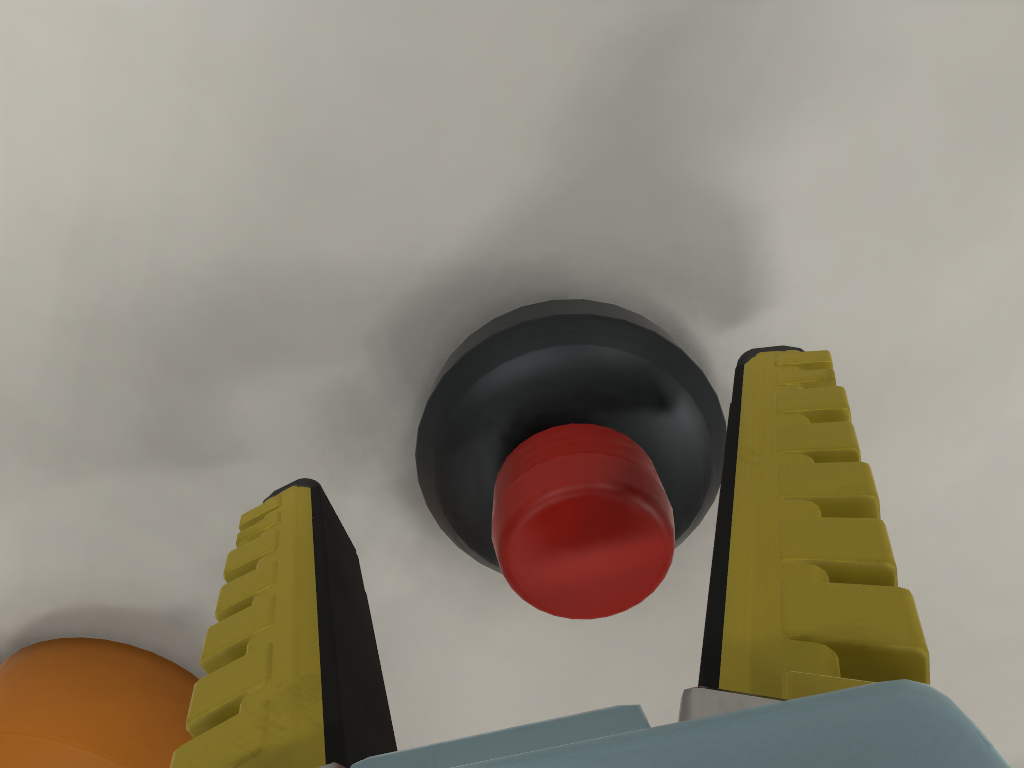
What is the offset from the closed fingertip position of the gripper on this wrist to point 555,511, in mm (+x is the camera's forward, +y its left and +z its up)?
(-13, -5, -9)

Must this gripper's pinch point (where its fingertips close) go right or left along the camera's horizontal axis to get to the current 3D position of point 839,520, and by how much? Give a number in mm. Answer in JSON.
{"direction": "right", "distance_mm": 38}

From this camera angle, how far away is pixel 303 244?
0.16 m

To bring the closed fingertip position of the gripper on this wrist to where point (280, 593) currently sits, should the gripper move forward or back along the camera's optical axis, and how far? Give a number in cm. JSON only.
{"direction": "back", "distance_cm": 4.2}

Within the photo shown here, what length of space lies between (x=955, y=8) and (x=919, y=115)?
25 mm

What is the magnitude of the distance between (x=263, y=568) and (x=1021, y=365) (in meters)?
0.23

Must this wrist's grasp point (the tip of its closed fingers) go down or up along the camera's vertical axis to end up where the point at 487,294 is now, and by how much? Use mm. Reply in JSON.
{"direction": "up", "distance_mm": 49}

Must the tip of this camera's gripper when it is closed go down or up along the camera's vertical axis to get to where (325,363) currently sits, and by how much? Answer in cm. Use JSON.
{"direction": "up", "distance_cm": 2.8}

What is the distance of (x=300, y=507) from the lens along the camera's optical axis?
126mm

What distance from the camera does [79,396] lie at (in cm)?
18.3

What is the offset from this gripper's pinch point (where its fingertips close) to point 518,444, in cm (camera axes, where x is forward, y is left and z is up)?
(1.8, 0.3, 0.3)

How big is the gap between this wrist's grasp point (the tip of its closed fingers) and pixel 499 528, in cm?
1.8

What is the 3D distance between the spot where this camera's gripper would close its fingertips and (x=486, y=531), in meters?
0.04

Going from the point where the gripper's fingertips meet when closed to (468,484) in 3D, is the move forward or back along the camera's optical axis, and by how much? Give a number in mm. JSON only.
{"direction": "forward", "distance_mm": 24}

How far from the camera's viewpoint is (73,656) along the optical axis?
218 millimetres

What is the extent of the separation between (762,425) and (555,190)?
93 millimetres

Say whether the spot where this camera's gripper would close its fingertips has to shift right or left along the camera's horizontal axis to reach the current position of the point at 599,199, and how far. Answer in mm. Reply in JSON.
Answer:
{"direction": "right", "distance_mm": 21}

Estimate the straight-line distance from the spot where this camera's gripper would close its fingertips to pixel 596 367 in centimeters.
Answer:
3.3

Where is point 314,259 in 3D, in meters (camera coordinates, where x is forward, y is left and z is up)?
(0.164, 0.061, 0.038)

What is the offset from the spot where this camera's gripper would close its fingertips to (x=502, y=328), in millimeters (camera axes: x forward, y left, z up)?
(18, 8, 37)
